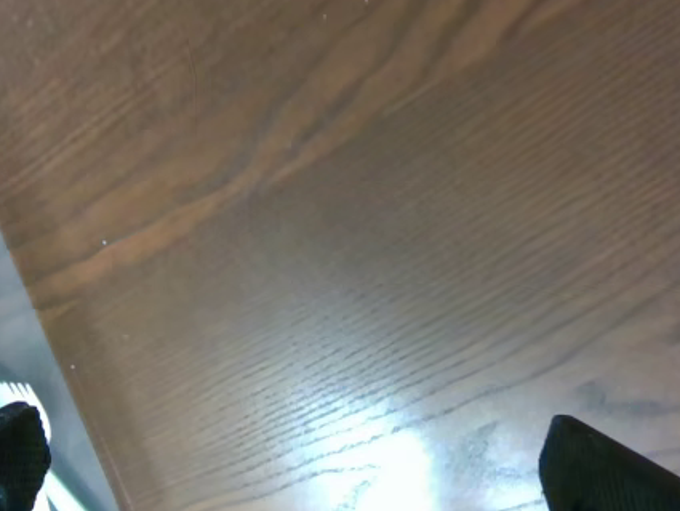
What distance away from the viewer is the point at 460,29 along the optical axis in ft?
0.886

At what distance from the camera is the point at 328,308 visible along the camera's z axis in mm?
300

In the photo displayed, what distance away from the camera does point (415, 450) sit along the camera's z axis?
0.311 m

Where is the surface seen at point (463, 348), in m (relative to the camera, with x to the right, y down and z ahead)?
(0.068, 0.052, 0.298)

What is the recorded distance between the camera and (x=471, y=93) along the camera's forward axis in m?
0.275

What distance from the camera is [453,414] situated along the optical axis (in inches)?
12.01

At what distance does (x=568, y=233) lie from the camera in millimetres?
283

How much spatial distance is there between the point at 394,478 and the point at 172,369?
151mm

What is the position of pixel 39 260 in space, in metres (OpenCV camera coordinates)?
(-0.190, 0.003, 0.310)

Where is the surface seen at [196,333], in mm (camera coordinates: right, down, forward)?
(-88, 48, 310)

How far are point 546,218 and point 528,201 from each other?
13 mm

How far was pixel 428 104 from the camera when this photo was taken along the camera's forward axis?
277mm

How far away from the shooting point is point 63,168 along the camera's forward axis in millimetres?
298

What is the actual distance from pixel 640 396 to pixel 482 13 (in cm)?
21.8

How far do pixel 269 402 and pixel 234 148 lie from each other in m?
0.153

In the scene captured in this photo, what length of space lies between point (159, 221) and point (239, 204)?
5.1 cm

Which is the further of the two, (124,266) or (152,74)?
(124,266)

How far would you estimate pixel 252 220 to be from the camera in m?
0.295

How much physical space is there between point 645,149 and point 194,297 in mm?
253

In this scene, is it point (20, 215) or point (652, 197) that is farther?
point (20, 215)
